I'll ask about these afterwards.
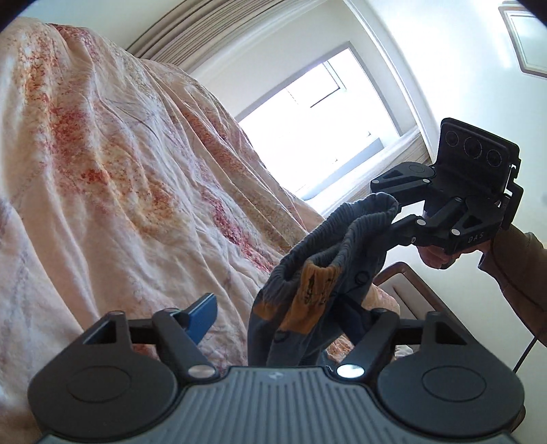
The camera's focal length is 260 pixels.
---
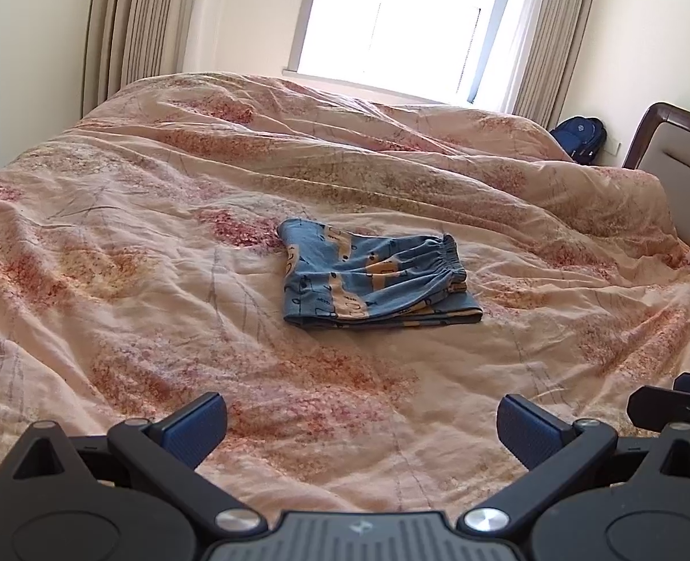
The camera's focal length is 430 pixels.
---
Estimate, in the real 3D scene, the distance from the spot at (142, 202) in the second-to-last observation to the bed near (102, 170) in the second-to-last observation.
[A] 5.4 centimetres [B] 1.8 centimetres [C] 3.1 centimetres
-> [A] 5.4 centimetres
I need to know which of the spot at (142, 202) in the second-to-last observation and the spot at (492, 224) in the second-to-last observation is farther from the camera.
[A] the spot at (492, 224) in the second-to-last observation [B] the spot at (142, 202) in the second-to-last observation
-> [B] the spot at (142, 202) in the second-to-last observation
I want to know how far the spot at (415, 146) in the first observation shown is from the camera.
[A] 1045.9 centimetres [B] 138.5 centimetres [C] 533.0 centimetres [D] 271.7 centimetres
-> [D] 271.7 centimetres
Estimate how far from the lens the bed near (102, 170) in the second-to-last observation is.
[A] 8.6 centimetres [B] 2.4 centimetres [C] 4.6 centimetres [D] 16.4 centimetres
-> [D] 16.4 centimetres
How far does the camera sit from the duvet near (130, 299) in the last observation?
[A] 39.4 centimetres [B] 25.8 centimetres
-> [A] 39.4 centimetres
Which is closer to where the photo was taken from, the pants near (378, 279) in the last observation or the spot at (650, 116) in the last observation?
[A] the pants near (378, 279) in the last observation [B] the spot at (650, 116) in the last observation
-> [A] the pants near (378, 279) in the last observation
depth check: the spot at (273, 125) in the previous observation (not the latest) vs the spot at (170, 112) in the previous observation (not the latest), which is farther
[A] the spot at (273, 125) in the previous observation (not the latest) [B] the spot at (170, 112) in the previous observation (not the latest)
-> [A] the spot at (273, 125) in the previous observation (not the latest)
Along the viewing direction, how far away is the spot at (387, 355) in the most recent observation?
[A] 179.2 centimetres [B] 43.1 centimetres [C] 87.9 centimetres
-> [B] 43.1 centimetres
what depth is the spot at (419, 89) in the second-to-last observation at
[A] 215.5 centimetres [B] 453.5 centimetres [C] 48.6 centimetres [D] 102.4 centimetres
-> [A] 215.5 centimetres
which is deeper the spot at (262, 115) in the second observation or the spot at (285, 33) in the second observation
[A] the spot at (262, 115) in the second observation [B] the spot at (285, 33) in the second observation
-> [B] the spot at (285, 33) in the second observation
